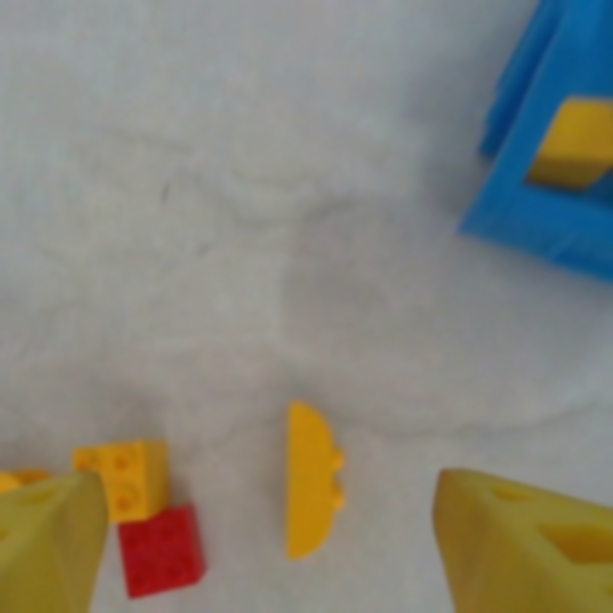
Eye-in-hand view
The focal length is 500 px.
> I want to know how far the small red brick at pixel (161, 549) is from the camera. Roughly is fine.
22 cm
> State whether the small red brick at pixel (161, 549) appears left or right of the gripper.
left
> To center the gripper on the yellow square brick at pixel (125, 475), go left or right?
left
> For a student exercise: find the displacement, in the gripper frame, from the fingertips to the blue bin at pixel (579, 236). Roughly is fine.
13 cm right; 1 cm up; 13 cm forward
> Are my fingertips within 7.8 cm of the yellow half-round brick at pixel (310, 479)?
no
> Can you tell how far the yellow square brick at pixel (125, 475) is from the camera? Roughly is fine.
21 cm
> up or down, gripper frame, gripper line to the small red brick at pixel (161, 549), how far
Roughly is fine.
12 cm down
